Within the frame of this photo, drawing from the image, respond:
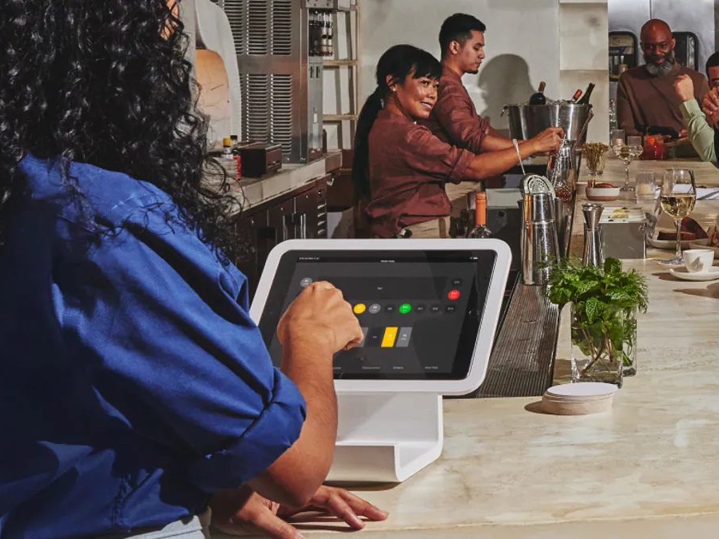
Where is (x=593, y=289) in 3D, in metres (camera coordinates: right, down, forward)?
(0.33, 0.03, 1.50)

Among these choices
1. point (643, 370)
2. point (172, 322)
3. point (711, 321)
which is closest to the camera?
point (172, 322)

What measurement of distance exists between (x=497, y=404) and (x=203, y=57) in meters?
3.83

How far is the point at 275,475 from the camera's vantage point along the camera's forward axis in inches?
35.3

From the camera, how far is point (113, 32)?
809mm

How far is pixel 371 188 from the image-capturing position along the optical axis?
530cm

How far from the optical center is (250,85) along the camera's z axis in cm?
546

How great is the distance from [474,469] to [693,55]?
391 inches

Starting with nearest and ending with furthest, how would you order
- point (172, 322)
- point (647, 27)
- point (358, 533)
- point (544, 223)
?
point (172, 322)
point (358, 533)
point (544, 223)
point (647, 27)

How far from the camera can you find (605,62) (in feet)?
25.0

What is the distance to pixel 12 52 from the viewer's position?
78cm

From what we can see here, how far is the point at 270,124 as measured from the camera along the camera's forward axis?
5.51m

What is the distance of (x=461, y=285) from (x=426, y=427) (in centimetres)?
17

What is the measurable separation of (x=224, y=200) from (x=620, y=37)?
10.1 metres

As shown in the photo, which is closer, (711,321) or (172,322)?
(172,322)

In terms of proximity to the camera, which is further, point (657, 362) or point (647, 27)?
point (647, 27)

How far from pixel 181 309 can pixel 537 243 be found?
5.72 ft

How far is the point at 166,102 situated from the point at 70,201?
0.12 meters

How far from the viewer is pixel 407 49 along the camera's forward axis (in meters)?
5.31

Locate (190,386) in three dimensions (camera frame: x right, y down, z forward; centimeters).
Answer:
(-13, 9, 81)

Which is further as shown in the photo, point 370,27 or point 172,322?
point 370,27

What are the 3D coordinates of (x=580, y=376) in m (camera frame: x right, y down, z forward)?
(0.32, 0.15, 1.53)

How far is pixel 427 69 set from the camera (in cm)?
528
